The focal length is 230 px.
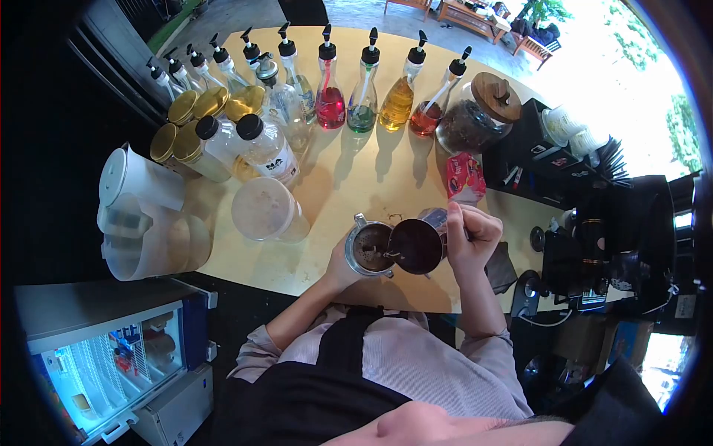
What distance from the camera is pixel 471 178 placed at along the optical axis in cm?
45.0

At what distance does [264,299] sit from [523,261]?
4.806ft

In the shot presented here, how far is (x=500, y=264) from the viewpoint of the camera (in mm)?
508

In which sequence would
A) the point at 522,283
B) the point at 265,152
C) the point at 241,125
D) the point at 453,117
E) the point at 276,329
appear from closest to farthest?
1. the point at 241,125
2. the point at 265,152
3. the point at 276,329
4. the point at 453,117
5. the point at 522,283

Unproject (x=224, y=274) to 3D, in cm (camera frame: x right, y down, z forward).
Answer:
(-33.0, 10.7, 47.4)

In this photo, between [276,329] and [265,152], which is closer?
[265,152]

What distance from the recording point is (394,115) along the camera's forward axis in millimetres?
472

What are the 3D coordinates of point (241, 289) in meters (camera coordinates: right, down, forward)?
(-0.812, 0.404, 1.364)

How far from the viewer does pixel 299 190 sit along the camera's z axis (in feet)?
1.67

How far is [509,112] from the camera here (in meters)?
0.34

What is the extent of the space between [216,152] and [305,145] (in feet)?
0.71

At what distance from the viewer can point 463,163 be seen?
0.48 m

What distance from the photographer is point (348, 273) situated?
0.45m

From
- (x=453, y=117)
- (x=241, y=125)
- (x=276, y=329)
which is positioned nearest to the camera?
(x=241, y=125)

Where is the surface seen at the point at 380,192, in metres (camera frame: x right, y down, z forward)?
(0.043, -0.087, 0.518)

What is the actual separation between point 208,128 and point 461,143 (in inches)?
20.70

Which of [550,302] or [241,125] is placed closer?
[241,125]

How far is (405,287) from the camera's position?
501mm

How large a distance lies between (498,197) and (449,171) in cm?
17.9

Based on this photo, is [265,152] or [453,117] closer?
[265,152]

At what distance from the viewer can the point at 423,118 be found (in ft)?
1.60

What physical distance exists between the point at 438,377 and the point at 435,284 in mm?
308

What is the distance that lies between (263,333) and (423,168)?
0.52 m
